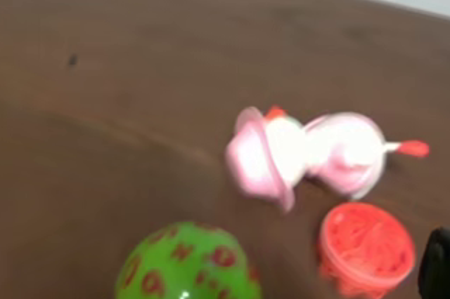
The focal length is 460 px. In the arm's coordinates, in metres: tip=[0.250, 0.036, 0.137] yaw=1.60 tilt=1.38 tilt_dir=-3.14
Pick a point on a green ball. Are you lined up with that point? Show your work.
Green ball: at (187, 288)
Spot straight below the gripper: below the picture
Offset right in the picture ≈ 0.010 m
Offset up in the picture ≈ 0.041 m
Picture right, in the arm's axes = (cos(yaw), sin(yaw)) = (cos(1.60), sin(1.60)) = (-0.029, 1.000)
Picture up, in the arm's axes = (-sin(yaw), cos(yaw)) = (-1.000, -0.029)
Move = offset right × picture right + offset up × picture up = 0.010 × (-0.029, 1.000) + 0.041 × (-1.000, -0.029) = (-0.041, 0.009) m
New position = tip + move = (0.250, 0.036) + (-0.041, 0.009) = (0.209, 0.045) m
Distance to move = √((-0.041)² + 0.009²) = 0.042 m
Lined up (within 0.02 m)? 0.042 ≥ 0.02, so no
